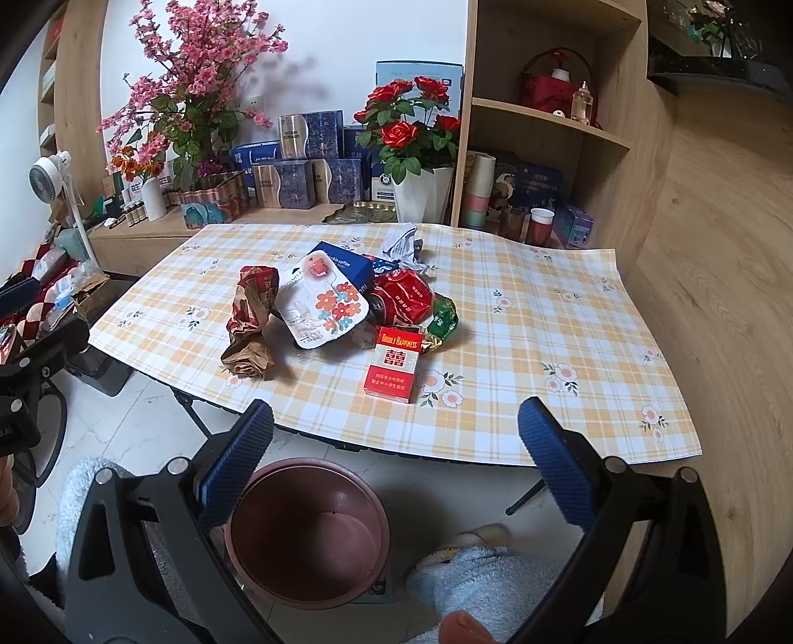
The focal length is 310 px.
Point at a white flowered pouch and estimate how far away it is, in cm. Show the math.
Location: (322, 302)
Endpoints: (287, 326), (346, 277)
Apparent span = √((346 − 287)² + (326 − 277)²) = 77 px
True span ≈ 11.0 cm
Distance = focal length × true span ÷ apparent span = 310 × 11.0 ÷ 77 = 44.3 cm
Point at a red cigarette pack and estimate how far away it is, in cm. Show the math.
Location: (394, 366)
Endpoints: (386, 398), (403, 330)
Apparent span = √((403 − 386)² + (398 − 330)²) = 70 px
True span ≈ 9.1 cm
Distance = focal length × true span ÷ apparent span = 310 × 9.1 ÷ 70 = 40.3 cm
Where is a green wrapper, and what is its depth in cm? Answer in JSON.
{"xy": [443, 317], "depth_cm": 41.9}
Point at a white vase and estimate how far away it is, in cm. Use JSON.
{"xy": [422, 195], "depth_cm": 73.0}
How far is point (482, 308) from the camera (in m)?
0.523
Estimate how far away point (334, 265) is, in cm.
45.2
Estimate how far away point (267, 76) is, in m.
0.828
